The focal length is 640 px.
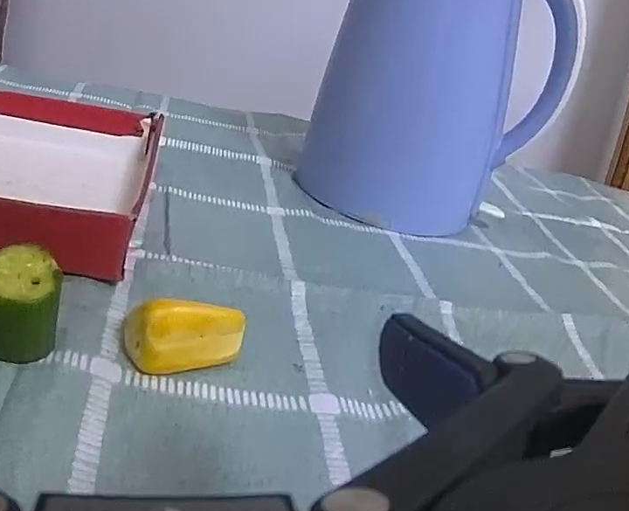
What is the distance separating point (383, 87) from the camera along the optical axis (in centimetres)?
45.7

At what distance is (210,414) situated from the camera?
0.800 feet

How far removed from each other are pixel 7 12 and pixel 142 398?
130.1 cm

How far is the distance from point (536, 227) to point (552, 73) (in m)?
0.152

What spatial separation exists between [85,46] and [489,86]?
104.7 cm

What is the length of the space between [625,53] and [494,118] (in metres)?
0.648

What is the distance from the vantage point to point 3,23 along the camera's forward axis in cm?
123.1

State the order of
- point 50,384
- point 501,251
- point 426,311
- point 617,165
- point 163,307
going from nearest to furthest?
point 50,384, point 163,307, point 426,311, point 501,251, point 617,165

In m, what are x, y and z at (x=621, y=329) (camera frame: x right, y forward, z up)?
(0.213, 0.411, -0.056)

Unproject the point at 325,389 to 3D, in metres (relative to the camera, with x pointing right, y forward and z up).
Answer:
(0.006, 0.281, -0.058)

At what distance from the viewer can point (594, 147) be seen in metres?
1.025

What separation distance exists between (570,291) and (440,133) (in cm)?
15.4

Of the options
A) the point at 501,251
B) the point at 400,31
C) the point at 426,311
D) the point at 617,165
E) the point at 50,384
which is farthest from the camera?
the point at 617,165

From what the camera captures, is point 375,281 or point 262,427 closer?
point 262,427

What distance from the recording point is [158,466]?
8.30 inches

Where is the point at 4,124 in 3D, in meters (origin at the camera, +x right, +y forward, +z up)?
(-0.224, 0.428, 0.093)

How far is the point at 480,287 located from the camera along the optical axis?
42.5cm

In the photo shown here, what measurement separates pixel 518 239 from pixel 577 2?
0.655ft

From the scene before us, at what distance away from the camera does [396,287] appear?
1.287ft

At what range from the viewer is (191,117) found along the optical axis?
62.9cm

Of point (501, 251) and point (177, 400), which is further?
point (501, 251)

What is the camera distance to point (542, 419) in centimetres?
8.8

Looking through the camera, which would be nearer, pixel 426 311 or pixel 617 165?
pixel 426 311
